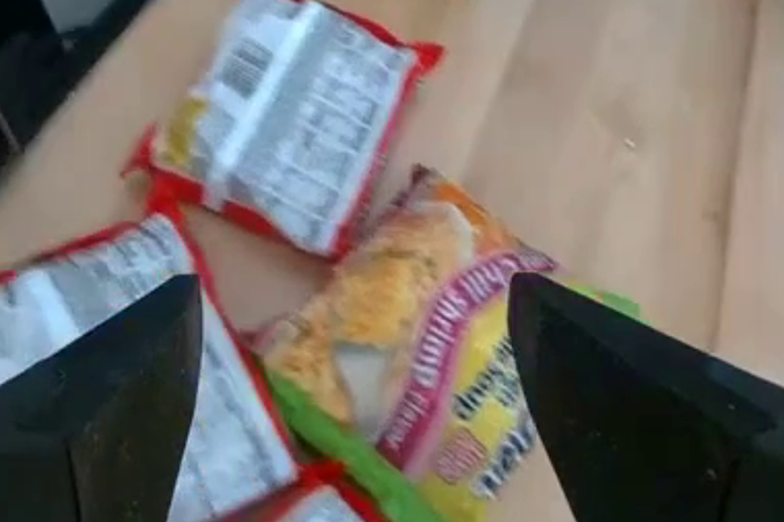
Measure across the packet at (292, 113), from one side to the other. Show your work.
Physical size ≈ 9.0 cm
Edge pixels: (206, 73), (385, 158)
Size in pixels = √((385 − 206)² + (158 − 73)²) = 198 px
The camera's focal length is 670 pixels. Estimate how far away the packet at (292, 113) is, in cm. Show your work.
Distance from the camera = focal length × physical size / size in pixels = 670 × 9.0 / 198 = 30.5 cm
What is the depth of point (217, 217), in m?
0.314
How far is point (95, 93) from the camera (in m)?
0.341
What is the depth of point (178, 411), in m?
0.090
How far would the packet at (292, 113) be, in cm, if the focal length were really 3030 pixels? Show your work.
Distance from the camera = focal length × physical size / size in pixels = 3030 × 9.0 / 198 = 137.7 cm
